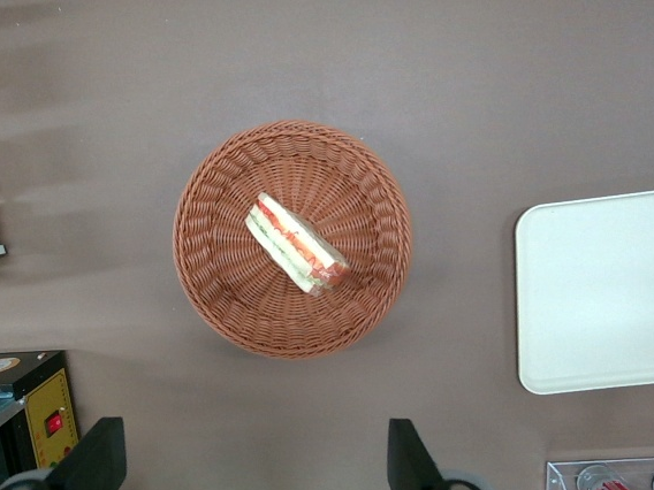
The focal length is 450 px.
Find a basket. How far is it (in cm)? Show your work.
Pixel: (221, 230)
Edge pixels: (208, 324), (376, 156)
Size in pixels = sqrt((376 - 208)**2 + (324 - 156)**2) = 238 px
True size ~ 29.2 cm
Depth = focal length * true size / size in pixels = 450 * 29.2 / 238 = 55.2 cm
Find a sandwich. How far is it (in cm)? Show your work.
Pixel: (296, 244)
Edge pixels: (276, 262), (309, 226)
Size in pixels = sqrt((309 - 276)**2 + (262 - 226)**2) = 49 px
True size ~ 5.5 cm
Depth = focal length * true size / size in pixels = 450 * 5.5 / 49 = 50.5 cm
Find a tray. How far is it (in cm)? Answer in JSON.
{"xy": [590, 293], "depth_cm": 59.8}
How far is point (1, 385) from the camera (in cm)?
52.7
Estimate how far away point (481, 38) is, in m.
0.54
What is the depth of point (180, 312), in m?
0.63
